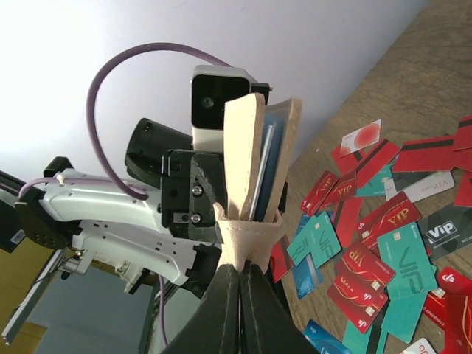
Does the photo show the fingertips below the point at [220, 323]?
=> no
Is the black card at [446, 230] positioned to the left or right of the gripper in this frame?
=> right
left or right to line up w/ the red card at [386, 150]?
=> right
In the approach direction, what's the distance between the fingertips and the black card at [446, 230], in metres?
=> 0.193 m
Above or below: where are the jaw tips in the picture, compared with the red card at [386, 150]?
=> below
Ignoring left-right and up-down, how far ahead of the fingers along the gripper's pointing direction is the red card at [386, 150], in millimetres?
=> 365 mm
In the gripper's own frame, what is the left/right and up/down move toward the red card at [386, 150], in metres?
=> 0.237 m to the right; 0.085 m down
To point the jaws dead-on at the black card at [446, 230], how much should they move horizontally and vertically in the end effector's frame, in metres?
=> 0.232 m to the right; 0.117 m down
